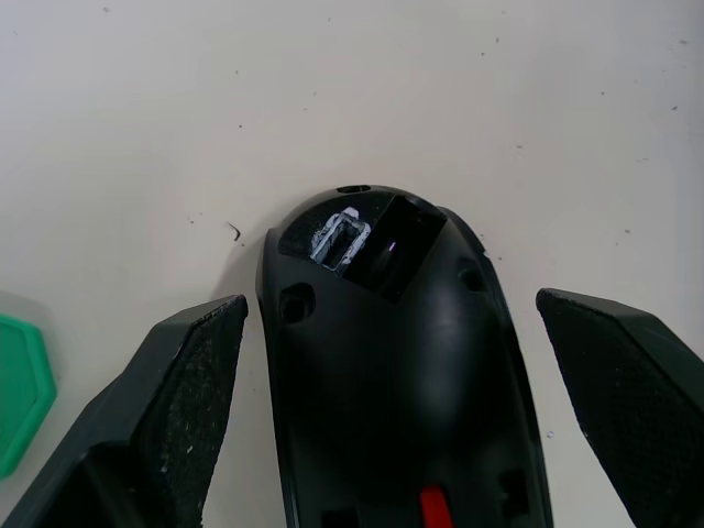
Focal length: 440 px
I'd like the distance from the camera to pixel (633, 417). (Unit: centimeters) Maybe 7 cm.
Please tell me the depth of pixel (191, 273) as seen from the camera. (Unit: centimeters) The camera is 12 cm from pixel (191, 273).
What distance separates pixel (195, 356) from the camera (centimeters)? It's roughly 7 cm from the lens.
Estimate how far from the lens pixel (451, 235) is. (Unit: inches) About 4 in.
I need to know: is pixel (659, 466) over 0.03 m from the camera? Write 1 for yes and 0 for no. 1
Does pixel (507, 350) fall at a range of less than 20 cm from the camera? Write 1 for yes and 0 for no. 1
